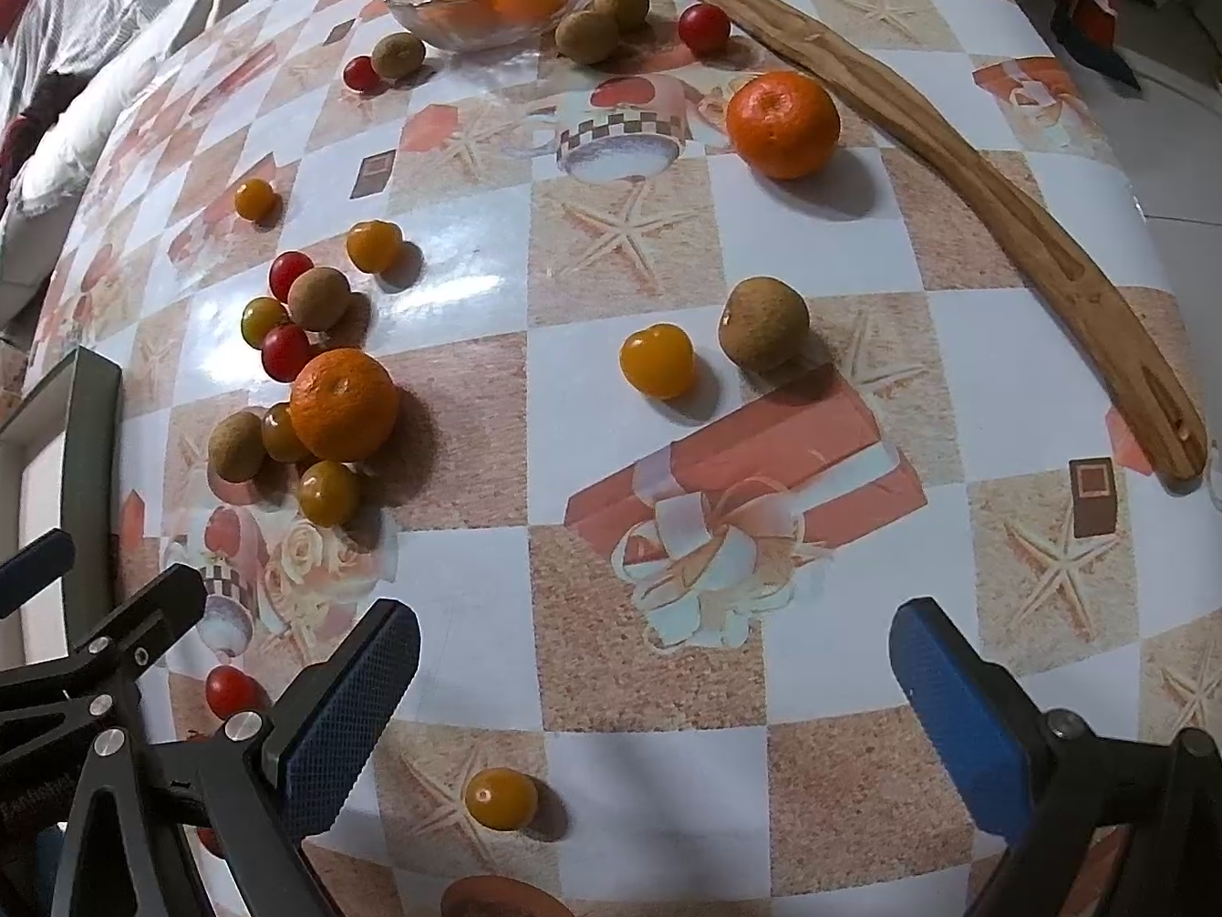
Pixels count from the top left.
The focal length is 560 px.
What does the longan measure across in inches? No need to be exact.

Approx. 1 in

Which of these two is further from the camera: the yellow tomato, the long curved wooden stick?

The long curved wooden stick

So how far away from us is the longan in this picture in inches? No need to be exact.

Approx. 6 in

